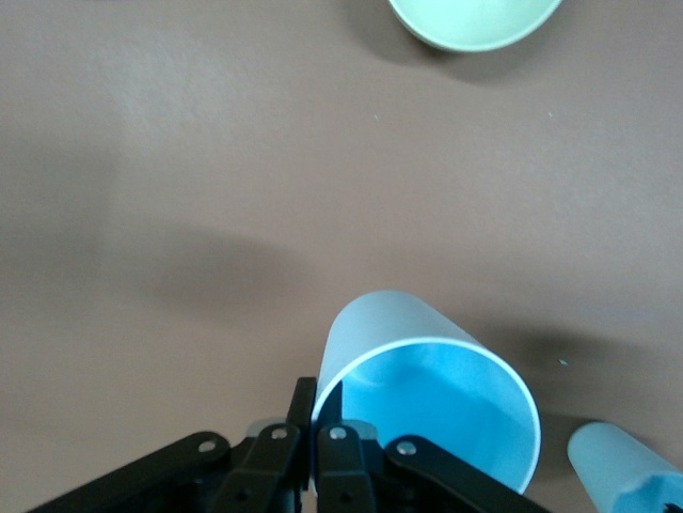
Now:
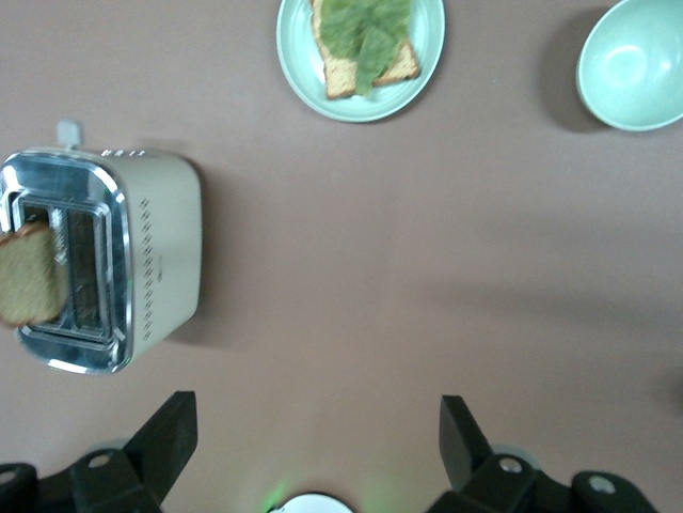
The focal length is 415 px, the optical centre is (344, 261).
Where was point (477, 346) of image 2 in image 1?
[236, 372]
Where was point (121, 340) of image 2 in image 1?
out of view
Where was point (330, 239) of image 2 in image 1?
[11, 180]
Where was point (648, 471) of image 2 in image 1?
out of view
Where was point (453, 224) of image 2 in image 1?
[203, 180]
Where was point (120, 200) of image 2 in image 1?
out of view
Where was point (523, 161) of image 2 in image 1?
[311, 94]
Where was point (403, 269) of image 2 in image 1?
[128, 242]
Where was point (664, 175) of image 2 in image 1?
[502, 146]
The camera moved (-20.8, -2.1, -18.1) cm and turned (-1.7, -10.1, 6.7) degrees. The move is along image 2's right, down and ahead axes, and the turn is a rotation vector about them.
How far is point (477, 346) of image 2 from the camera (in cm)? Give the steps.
Same point in image 1: (236, 372)
Lens distortion: small
Without the rotation = (236, 372) rotated by (1.7, 10.1, -6.7) degrees = (324, 363)
Disparity in x = 324 - 477 = -153 px
Pixels from centre = 324 - 344 = -20 px
Depth = (focal length * move right - pixels from centre * move ahead) / disparity = (415 * (-20.8) - (-20) * (-18.1)) / (-153) = (-8632 - 362) / (-153) = -8994 / (-153) = 58.8 cm
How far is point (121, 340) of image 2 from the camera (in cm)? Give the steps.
Same point in image 1: out of view, so can't triangulate
Estimated depth: about 46.5 cm
